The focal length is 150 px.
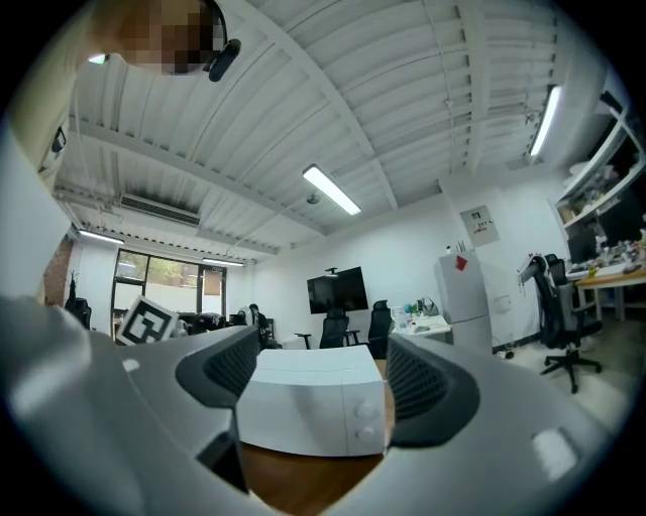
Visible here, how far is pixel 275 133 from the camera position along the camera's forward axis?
151.6 centimetres

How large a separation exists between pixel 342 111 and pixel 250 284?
4.724 metres

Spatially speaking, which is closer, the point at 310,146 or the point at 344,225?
the point at 310,146

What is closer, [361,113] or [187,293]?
[361,113]

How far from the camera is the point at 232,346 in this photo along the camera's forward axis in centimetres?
6.1

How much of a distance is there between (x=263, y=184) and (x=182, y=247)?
3.203 meters

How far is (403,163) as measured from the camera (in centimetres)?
204.7

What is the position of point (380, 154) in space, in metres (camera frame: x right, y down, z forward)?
(0.818, -1.341, 1.830)

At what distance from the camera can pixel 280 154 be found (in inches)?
70.90

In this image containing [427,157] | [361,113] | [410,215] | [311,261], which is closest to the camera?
[361,113]

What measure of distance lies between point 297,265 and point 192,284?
9.944 feet

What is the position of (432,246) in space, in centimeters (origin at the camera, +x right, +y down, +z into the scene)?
(202.1, -8.2, 240.1)

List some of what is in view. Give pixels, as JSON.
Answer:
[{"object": "microwave", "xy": [312, 413]}]

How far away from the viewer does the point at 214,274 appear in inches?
154.02

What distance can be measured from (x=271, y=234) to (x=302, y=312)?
203.6 centimetres

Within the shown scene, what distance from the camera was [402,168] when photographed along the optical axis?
2.145 m

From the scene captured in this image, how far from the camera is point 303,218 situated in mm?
3116

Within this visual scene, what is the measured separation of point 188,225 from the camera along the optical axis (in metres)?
2.387
